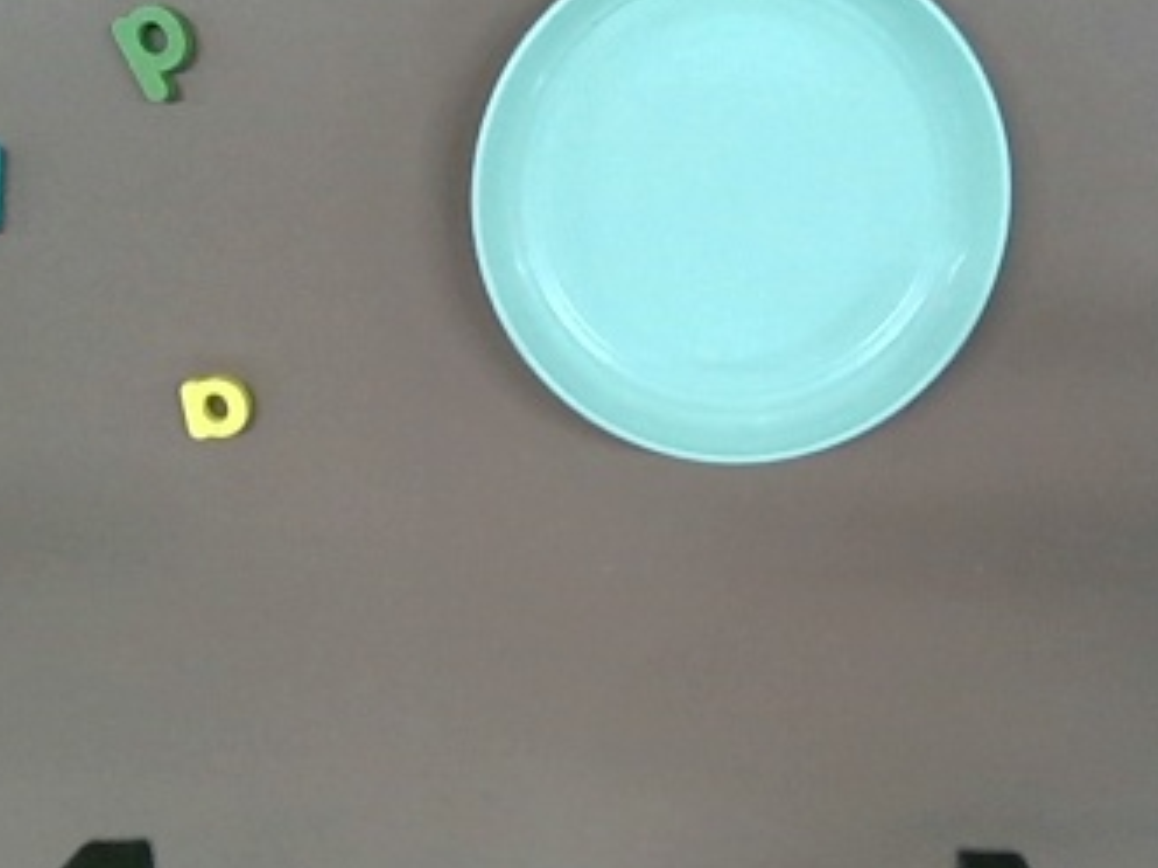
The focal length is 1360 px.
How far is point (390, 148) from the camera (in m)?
0.516
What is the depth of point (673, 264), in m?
0.524
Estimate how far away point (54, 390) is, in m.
0.542
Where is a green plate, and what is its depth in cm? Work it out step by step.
Pixel: (743, 194)
Opposite edges: (474, 196), (1012, 196)
Size in pixels = 1012 − 474 = 538 px
True size ≈ 19.8 cm
Depth = focal length × true size / size in pixels = 1360 × 19.8 / 538 = 50.1 cm
